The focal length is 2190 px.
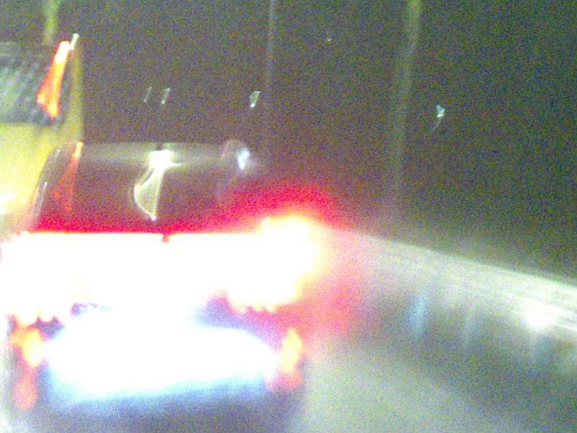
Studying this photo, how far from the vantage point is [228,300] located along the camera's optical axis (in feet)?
37.7

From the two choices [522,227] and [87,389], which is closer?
[87,389]

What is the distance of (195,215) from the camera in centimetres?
1149

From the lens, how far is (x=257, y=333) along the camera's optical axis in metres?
11.4

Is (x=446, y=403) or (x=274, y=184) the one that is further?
(x=446, y=403)

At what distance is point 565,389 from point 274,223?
3134 millimetres

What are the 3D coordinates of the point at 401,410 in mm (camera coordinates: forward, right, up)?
(13661, 706, -1201)

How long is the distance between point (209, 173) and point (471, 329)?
7.65m

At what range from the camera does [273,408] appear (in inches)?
458

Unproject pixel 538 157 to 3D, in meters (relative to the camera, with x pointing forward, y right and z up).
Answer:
(45.02, 5.13, 1.20)

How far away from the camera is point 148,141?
1135 centimetres

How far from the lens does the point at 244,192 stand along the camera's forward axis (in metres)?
11.5

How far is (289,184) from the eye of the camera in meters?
11.5

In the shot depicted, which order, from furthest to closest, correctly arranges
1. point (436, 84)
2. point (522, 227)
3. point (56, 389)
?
point (522, 227) → point (436, 84) → point (56, 389)

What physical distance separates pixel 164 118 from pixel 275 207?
2.45 feet

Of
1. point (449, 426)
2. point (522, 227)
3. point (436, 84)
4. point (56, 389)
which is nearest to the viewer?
point (56, 389)

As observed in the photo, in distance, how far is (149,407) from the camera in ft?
37.7

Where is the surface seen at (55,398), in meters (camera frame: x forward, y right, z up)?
(11.36, -1.21, -0.94)

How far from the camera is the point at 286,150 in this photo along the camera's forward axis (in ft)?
37.8

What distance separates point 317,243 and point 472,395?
8.82 ft

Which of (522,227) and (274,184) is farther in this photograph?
(522,227)

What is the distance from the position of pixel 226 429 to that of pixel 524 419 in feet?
5.93

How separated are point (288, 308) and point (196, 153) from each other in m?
0.95
